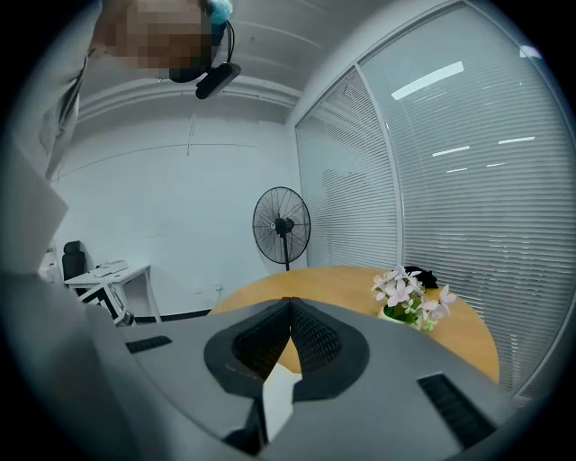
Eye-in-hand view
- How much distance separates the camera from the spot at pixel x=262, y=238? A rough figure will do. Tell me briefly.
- Roughly 139cm from the viewpoint.
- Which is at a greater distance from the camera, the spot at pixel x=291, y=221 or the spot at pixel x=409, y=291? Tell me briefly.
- The spot at pixel x=291, y=221, by depth.
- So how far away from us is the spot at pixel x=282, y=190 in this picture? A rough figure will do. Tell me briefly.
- Depth: 137cm.
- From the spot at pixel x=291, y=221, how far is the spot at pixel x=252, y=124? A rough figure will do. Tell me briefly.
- Best guess: 155cm.
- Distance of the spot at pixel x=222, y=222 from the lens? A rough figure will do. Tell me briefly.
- Somewhere near 149cm.
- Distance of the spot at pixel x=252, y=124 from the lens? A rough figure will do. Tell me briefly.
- 164cm.
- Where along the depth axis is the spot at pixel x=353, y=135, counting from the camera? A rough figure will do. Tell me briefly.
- It's 91cm away.
